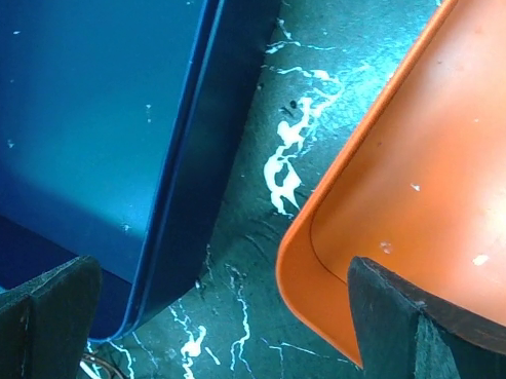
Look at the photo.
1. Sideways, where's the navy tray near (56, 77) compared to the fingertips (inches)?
Left by 3.7 inches.
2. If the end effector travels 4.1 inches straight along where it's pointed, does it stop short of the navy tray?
Yes.
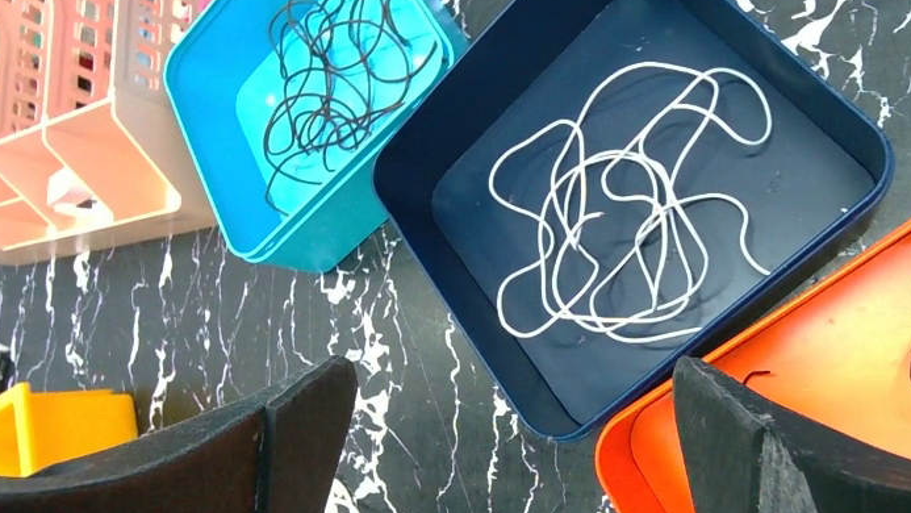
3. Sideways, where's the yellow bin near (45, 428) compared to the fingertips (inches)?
Left by 13.6 inches.
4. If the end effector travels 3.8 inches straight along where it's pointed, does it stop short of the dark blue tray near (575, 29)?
Yes.
